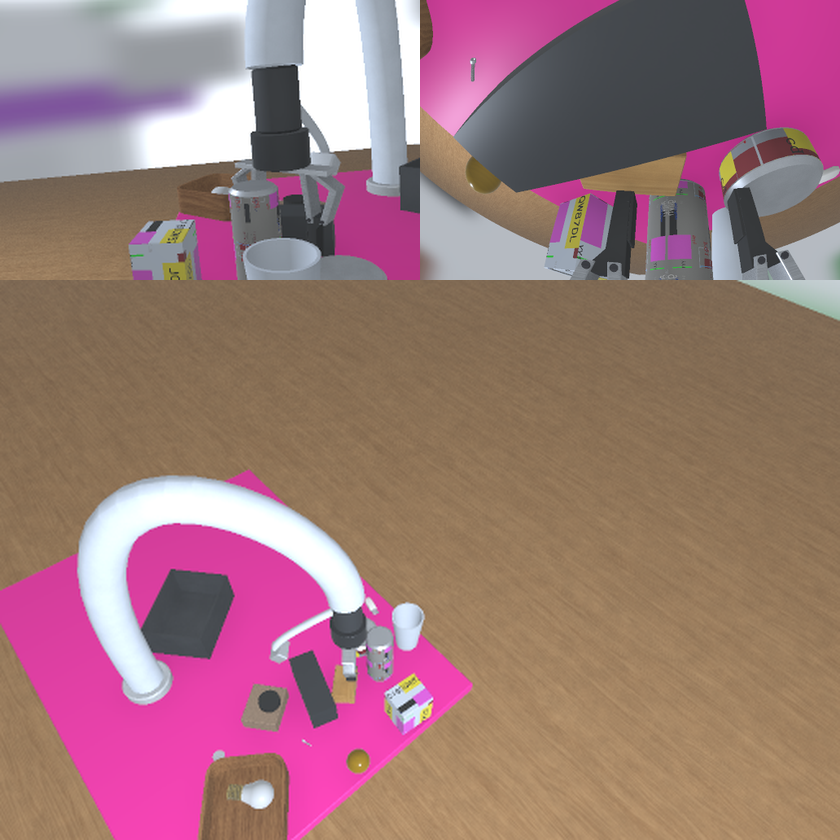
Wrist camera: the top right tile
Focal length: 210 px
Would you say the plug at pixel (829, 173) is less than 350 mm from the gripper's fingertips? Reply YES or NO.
YES
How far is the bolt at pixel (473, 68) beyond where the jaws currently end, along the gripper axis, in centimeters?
4 cm
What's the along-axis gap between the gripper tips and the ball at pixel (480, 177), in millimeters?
7 mm
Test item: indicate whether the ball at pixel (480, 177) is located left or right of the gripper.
left
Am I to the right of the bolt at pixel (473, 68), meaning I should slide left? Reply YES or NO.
YES
